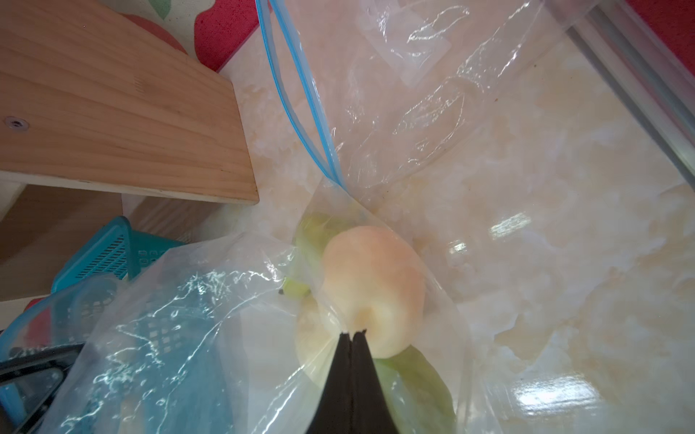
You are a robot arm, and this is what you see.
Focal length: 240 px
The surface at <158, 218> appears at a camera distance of 463 millimeters.
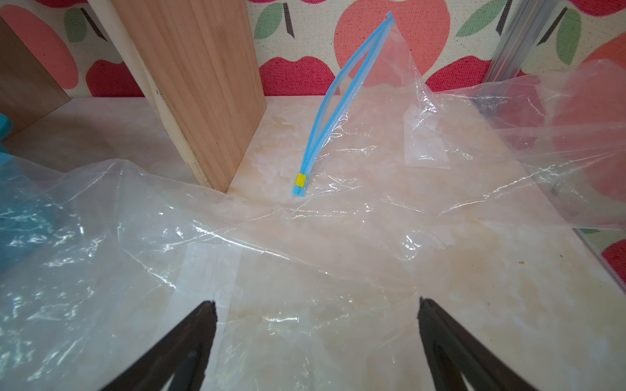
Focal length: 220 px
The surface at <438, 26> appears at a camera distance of 357 millimeters.
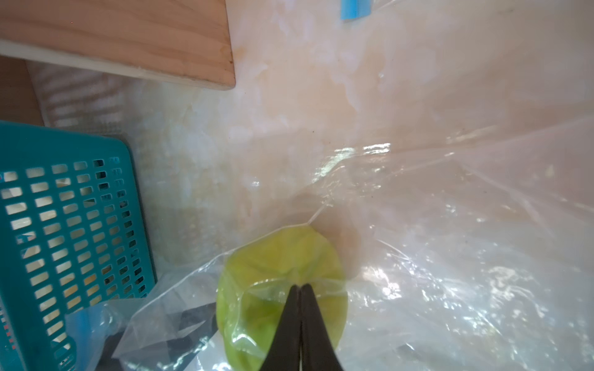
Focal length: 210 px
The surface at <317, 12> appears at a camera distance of 119 millimeters.
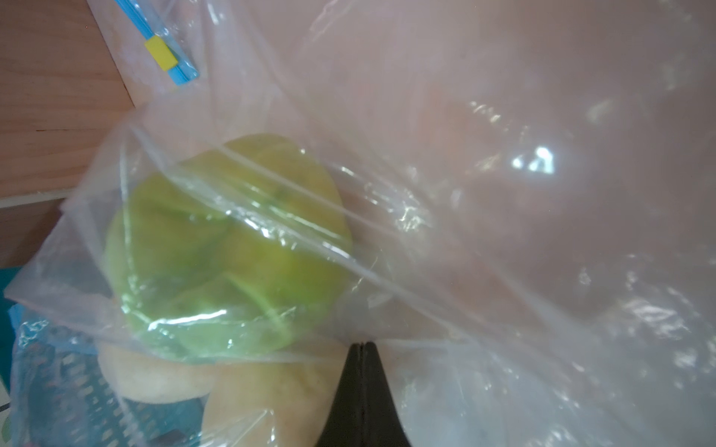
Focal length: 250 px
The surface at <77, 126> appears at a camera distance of 162 millimeters.
